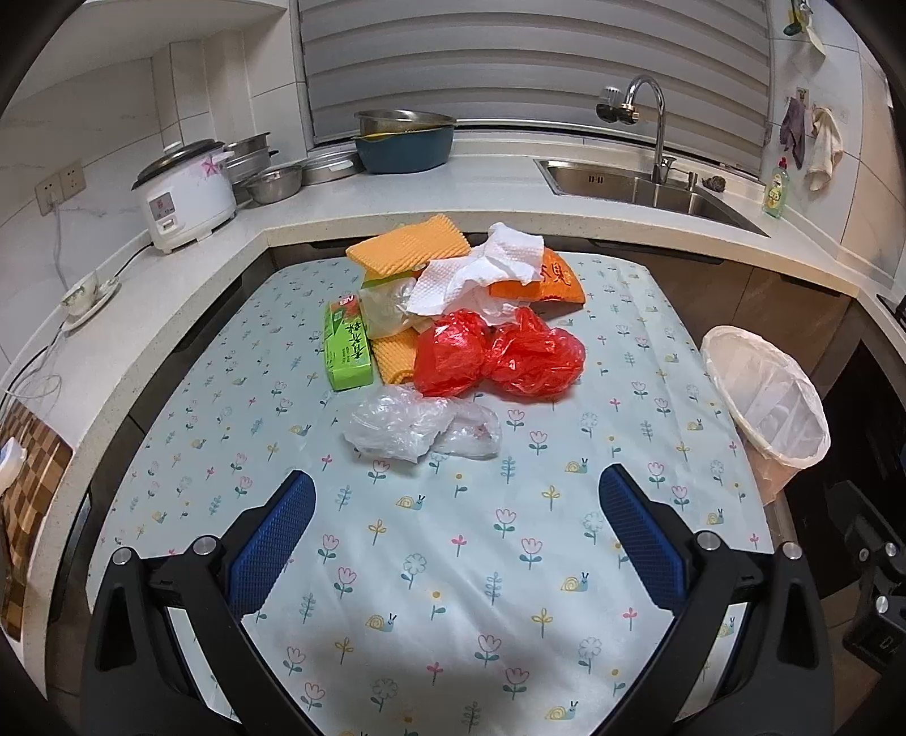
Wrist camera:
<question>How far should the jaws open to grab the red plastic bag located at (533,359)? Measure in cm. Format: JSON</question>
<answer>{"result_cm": 8.0}</answer>
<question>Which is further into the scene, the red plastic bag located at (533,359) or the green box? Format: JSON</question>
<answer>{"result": "green box"}</answer>
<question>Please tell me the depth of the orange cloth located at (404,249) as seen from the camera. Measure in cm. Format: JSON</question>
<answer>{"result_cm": 33.8}</answer>
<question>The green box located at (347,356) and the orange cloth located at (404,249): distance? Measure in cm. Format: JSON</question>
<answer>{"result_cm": 12.7}</answer>
